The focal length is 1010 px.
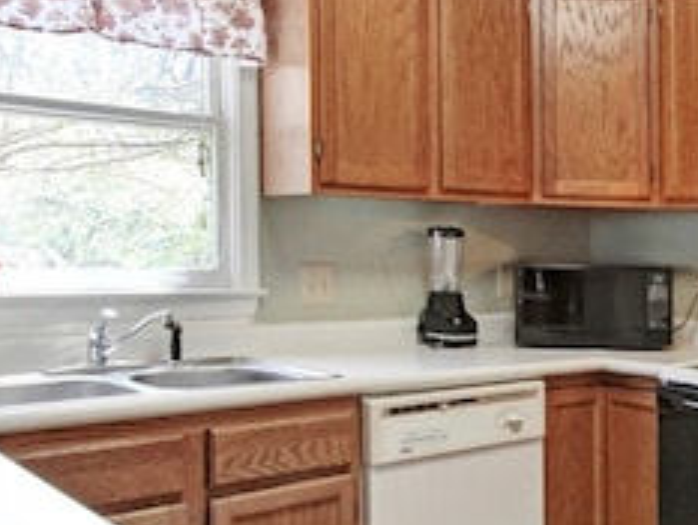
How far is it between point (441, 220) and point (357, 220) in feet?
1.05

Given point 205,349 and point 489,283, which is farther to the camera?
point 489,283

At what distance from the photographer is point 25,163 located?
2.82 m

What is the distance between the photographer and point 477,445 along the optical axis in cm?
264

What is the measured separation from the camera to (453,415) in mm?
2599

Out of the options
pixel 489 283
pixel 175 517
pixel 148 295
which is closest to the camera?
pixel 175 517

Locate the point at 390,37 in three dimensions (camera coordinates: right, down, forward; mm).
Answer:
(133, -631, 2959)

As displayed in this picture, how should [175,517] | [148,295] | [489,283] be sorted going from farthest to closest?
[489,283] > [148,295] > [175,517]

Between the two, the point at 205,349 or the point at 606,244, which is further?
the point at 606,244

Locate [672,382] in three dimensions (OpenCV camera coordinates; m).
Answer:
(0.86, 0.32, 2.58)

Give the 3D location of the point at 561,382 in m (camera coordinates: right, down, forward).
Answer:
(0.61, 0.34, 2.82)

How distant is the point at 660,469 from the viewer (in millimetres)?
2637

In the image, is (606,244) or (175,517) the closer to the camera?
(175,517)

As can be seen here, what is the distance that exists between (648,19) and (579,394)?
1.22 metres

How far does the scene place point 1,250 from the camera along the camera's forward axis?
277 centimetres

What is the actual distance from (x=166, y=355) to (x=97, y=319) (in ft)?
0.65

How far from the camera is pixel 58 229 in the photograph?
2854mm

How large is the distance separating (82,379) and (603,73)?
1.77m

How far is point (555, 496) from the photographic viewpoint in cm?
281

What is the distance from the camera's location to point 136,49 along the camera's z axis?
296 centimetres

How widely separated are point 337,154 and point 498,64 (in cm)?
65

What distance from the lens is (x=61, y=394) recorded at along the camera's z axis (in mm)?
2573

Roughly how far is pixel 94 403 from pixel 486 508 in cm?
106
